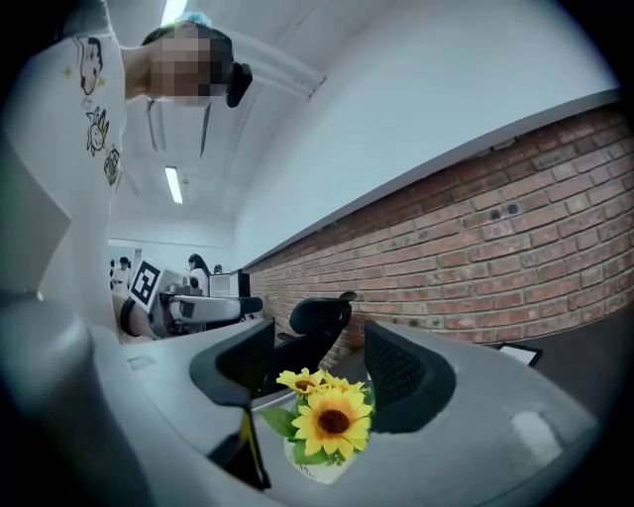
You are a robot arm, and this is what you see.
> So how far away from us is pixel column 248, row 179 in this picture?
2.55 m.
> Let me check the distance from pixel column 281, row 227 to pixel column 271, row 152.
1.20 m.
> Along the viewing direction, how far away is pixel column 317, row 270?
1.06 m.
> Which is nearer in depth, pixel column 271, row 152 or pixel column 281, row 227?
Pixel column 281, row 227.
> How far back from the lens is pixel column 392, row 306?
0.62 m.
